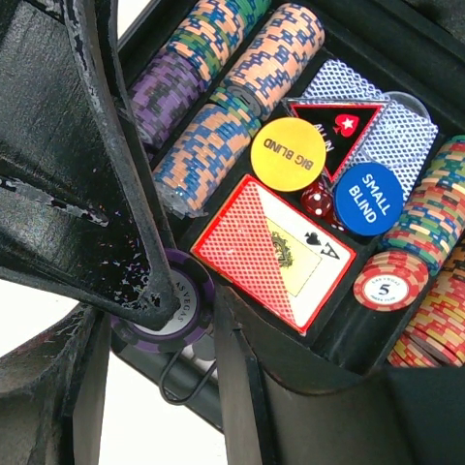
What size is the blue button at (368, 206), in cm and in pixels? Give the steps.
Real span ≈ 4.8 cm
Edges: (368, 163), (368, 235)
Span in pixels = 235 − 163 = 72 px
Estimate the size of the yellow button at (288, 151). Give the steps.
Real span ≈ 4.8 cm
Edges: (288, 117), (288, 191)
Span in pixels = 191 − 117 = 74 px
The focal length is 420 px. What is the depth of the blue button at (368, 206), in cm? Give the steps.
Distance from the camera = focal length × real span / span in pixels = 420 × 4.8 / 72 = 28.0 cm
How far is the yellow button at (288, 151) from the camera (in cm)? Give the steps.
Distance from the camera = focal length × real span / span in pixels = 420 × 4.8 / 74 = 27.2 cm
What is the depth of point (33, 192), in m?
0.100
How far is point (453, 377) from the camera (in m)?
0.033
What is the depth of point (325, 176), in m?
0.275
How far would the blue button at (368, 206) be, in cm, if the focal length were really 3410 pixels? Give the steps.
Distance from the camera = focal length × real span / span in pixels = 3410 × 4.8 / 72 = 227.3 cm
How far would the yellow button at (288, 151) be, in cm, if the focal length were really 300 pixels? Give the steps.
Distance from the camera = focal length × real span / span in pixels = 300 × 4.8 / 74 = 19.5 cm
